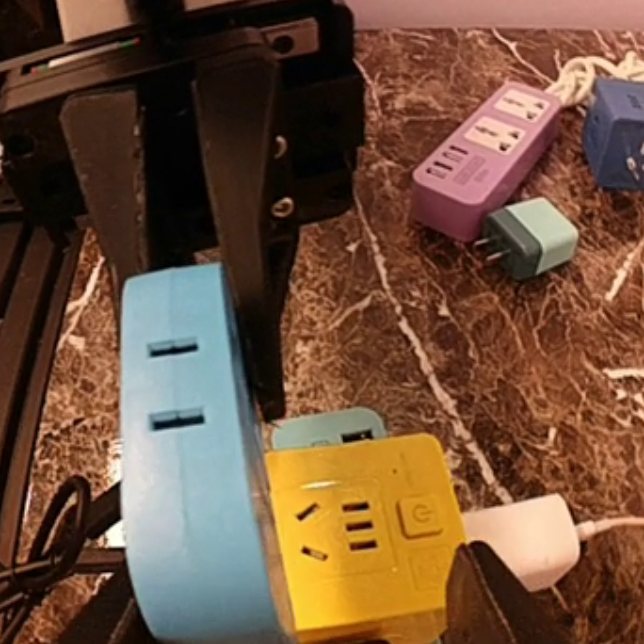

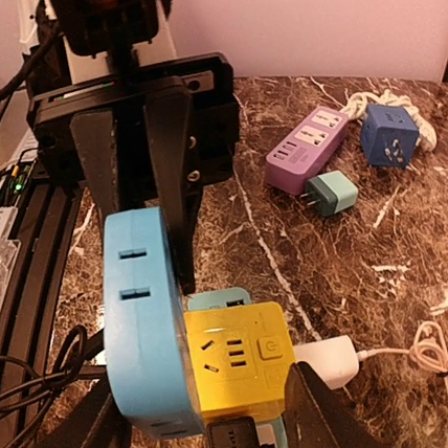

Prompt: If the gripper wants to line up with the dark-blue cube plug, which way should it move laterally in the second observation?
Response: right

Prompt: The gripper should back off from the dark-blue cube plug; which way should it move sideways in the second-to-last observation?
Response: left

